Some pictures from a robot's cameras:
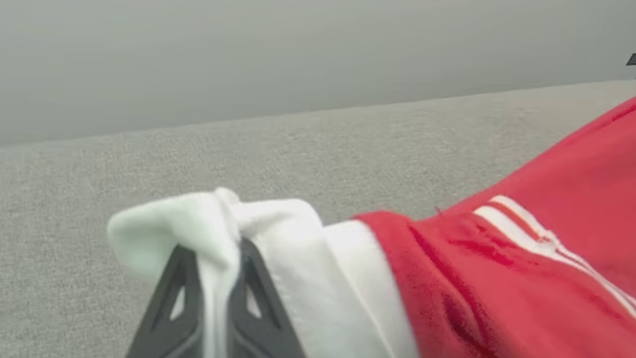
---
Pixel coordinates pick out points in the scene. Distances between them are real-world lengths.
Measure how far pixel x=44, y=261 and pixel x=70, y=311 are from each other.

0.041 meters

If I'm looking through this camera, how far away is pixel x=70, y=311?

0.227 meters

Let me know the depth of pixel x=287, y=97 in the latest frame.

0.676 meters

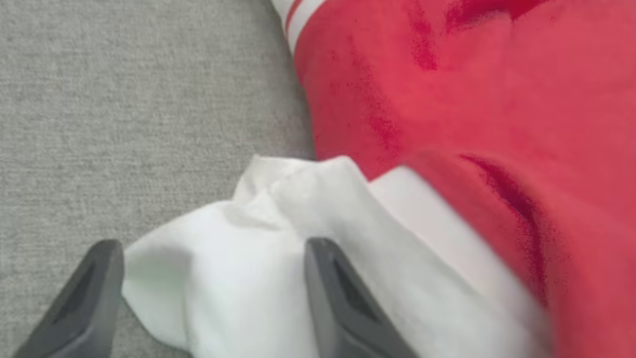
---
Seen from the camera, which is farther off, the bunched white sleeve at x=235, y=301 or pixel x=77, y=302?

the bunched white sleeve at x=235, y=301

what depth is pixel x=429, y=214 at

0.105 meters

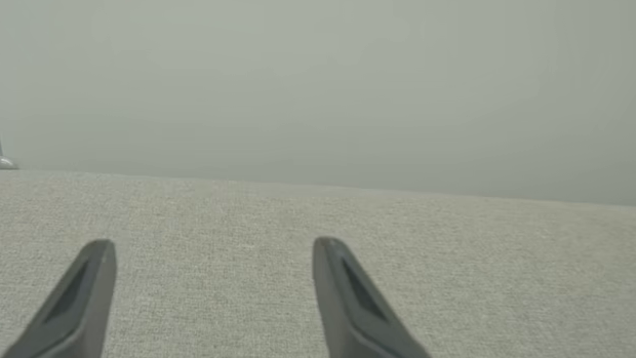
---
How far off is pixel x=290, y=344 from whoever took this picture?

0.286 meters

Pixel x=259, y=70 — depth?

0.650 meters

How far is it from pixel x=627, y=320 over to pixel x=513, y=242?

0.093 meters

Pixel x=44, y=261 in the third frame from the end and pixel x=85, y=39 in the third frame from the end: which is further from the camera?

pixel x=85, y=39 in the third frame from the end

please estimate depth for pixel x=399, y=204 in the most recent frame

0.475 meters

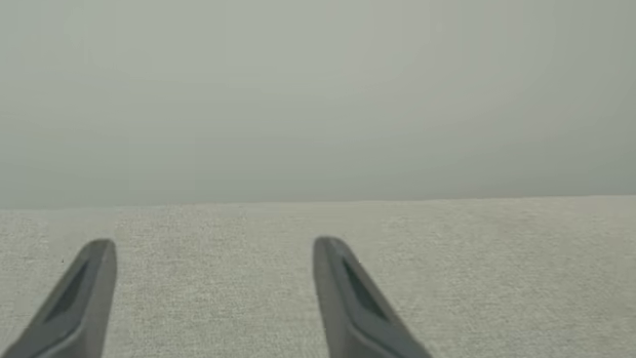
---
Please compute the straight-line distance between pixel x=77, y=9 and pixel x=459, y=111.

0.491 meters

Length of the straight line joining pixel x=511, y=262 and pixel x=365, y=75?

0.320 meters

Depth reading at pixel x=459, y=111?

0.717 meters

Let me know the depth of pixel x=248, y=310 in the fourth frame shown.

0.305 meters

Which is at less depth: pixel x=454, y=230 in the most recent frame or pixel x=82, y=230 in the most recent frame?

pixel x=82, y=230 in the most recent frame

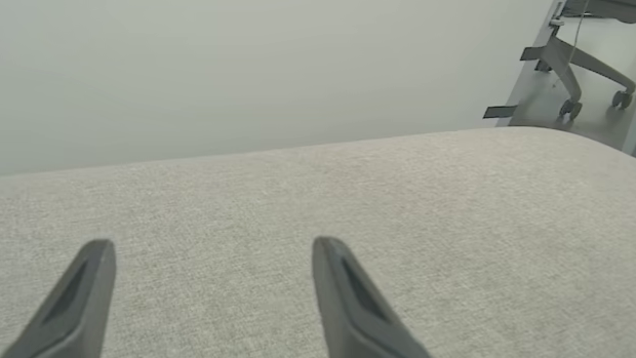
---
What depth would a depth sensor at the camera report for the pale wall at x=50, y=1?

0.447 meters

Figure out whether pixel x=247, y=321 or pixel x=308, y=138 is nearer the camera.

pixel x=247, y=321

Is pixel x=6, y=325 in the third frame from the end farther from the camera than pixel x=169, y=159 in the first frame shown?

no

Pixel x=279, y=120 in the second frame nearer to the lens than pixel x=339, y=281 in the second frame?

no

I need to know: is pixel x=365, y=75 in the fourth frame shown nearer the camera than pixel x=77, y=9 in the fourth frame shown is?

no

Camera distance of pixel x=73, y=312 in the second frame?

0.076 meters

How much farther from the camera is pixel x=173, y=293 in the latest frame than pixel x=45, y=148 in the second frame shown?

0.102 meters

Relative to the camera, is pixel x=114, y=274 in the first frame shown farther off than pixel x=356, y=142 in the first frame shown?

no

